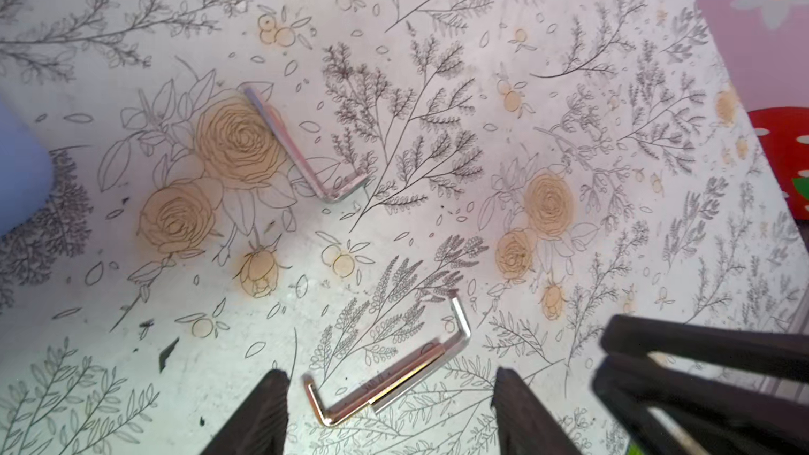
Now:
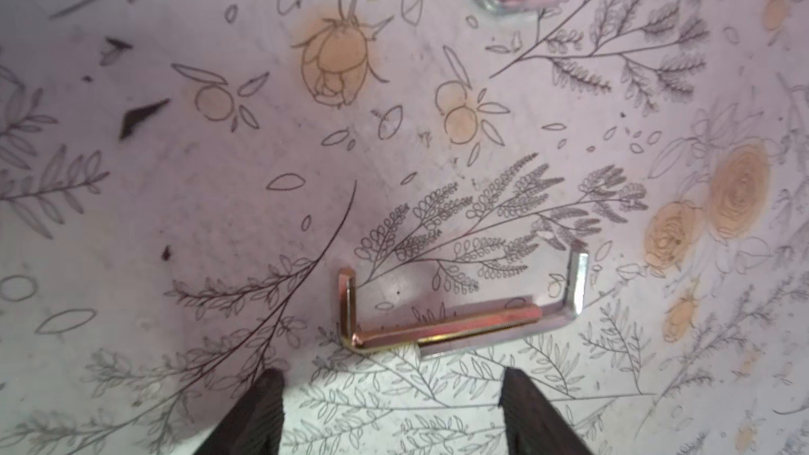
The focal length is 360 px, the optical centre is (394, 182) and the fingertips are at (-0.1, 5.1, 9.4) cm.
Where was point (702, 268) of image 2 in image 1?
[550, 261]
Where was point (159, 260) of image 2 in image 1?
[199, 427]
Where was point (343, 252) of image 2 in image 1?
[302, 371]
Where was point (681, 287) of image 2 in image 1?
[541, 281]
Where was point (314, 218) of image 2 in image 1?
[278, 361]
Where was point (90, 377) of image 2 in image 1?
out of view
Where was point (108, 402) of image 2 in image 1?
out of view
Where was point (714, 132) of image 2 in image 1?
[510, 182]
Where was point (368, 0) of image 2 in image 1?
[264, 233]
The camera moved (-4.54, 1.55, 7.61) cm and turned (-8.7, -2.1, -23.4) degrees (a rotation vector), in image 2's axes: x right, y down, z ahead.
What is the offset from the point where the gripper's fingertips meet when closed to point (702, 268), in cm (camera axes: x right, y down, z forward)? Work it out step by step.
In image 1: (550, 261)
Lens distortion: small
Corrected for the turn = (550, 261) rotated by (8.7, 2.1, 23.4) degrees = (527, 264)
Parallax in x = 527 - 702 = -175 px
Pixels from centre = 527 - 394 = 133 px
Depth = (focal length × move right - pixels from centre × move ahead) / parallax = (360 × (-4.54) - 133 × 7.61) / (-175) = (-1634.4 - 1012.13) / (-175) = -2646.53 / (-175) = 15.1 cm
Right of the camera ≈ 13.0 cm
Down from the camera ≈ 3.4 cm
Offset = (right, down, depth) - fingertips = (13.0, 3.4, 15.1) - (-0.1, 5.1, 9.4) = (13.1, -1.7, 5.7) cm
Between the fingers? no
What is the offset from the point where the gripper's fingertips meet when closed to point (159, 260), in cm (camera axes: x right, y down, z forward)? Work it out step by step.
In image 1: (199, 427)
Lens distortion: small
Corrected for the turn = (199, 427) rotated by (8.7, 2.1, 23.4) degrees = (165, 268)
Parallax in y = 268 - 260 = 8 px, too small to triangulate
Estimated depth ≈ 8.5 cm
Right of the camera = (x - centre x) × depth / focal length = (159 - 394) × 8.5 / 360 = -5.5 cm
Down from the camera = (y - centre y) × depth / focal length = (260 - 182) × 8.5 / 360 = 1.8 cm
Offset = (right, down, depth) - fingertips = (-5.5, 1.8, 8.5) - (-0.1, 5.1, 9.4) = (-5.4, -3.3, -0.9) cm
Between the fingers? no
